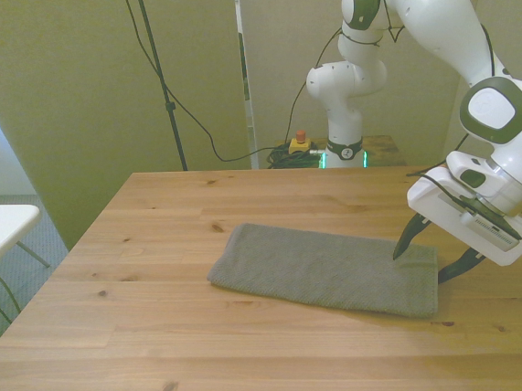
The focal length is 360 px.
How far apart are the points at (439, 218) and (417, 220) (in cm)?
3.4
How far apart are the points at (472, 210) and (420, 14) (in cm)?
34.8
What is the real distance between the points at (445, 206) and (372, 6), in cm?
44.0
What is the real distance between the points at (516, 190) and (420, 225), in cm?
14.3
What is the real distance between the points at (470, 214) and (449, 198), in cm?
4.0
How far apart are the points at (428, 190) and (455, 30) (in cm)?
29.5
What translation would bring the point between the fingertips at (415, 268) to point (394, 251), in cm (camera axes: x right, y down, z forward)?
-3.8, -2.9, -0.4
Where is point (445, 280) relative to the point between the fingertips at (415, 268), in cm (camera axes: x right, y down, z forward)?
4.6, 1.7, -1.5
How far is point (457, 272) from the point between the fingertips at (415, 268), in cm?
6.7
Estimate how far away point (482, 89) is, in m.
0.53
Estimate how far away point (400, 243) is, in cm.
61.1
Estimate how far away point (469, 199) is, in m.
0.54
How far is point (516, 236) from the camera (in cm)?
54.9
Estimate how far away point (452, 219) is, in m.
0.56
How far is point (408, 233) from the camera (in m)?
0.60
